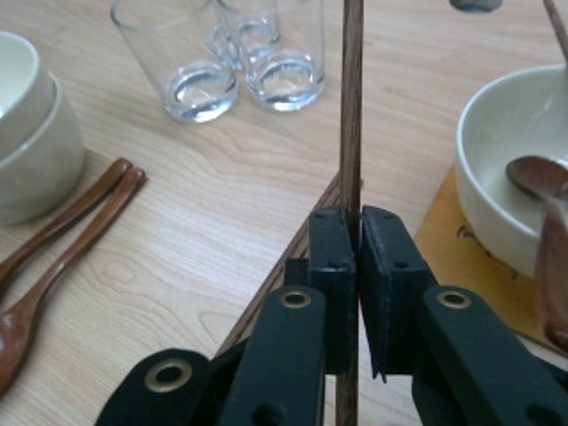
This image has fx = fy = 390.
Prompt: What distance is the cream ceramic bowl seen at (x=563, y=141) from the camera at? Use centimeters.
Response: The cream ceramic bowl seen at (x=563, y=141) appears at a camera distance of 21 centimeters.

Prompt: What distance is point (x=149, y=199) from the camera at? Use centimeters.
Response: Point (x=149, y=199) appears at a camera distance of 28 centimeters.

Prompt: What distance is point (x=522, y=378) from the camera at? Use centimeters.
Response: Point (x=522, y=378) appears at a camera distance of 5 centimeters.

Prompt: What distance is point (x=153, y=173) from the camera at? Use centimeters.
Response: Point (x=153, y=173) appears at a camera distance of 30 centimeters.

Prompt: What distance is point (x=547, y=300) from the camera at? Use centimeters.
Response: Point (x=547, y=300) appears at a camera distance of 9 centimeters.

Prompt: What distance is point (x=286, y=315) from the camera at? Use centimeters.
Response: Point (x=286, y=315) appears at a camera distance of 7 centimeters.

